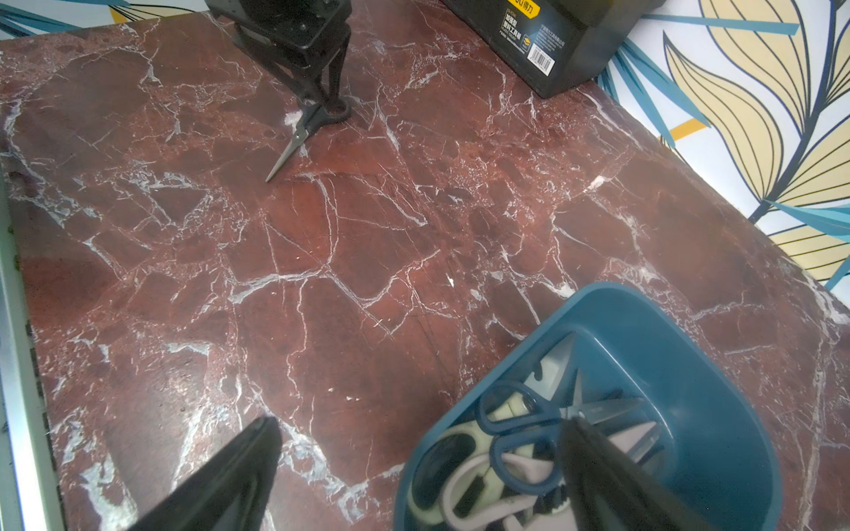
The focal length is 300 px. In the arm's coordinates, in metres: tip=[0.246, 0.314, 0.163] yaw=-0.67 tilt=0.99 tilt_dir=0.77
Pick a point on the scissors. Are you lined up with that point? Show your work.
Scissors: at (515, 432)
Where the gripper would land if it went straight down: (380, 438)
Offset right in the image ≈ 0.092 m
Offset up in the image ≈ 0.004 m
Image right, in the arm's axes = (cos(yaw), sin(yaw)) = (cos(-0.67), sin(-0.67)) = (0.784, -0.621)
Image up, in the arm's axes = (-sin(yaw), cos(yaw)) = (0.621, 0.784)
Move = offset right * image right + offset up * image up = 0.092 * (0.784, -0.621) + 0.004 * (0.621, 0.784) = (0.075, -0.054) m
New position = tip + move = (0.246, 0.314) + (0.075, -0.054) = (0.321, 0.260) m
Distance to move = sqrt(0.075^2 + (-0.054)^2) = 0.092 m
Lined up (within 0.02 m)? 0.092 >= 0.02, so no
